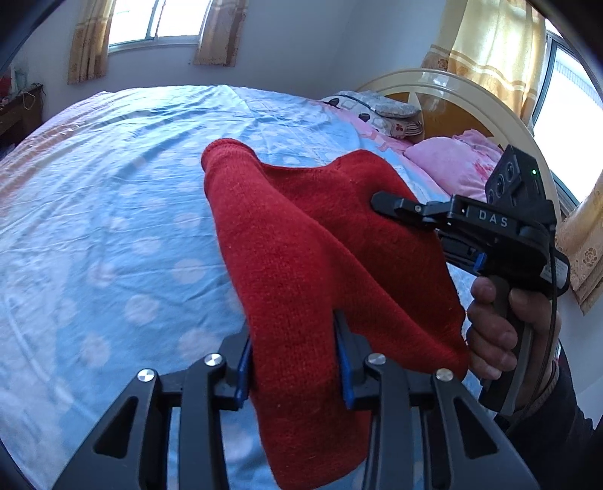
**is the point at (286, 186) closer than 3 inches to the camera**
No

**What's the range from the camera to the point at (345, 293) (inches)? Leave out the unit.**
5.0

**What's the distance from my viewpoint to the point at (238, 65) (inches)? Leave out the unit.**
52.8

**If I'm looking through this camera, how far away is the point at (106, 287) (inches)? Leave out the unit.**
5.6

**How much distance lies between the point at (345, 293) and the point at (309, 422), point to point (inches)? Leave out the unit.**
2.9

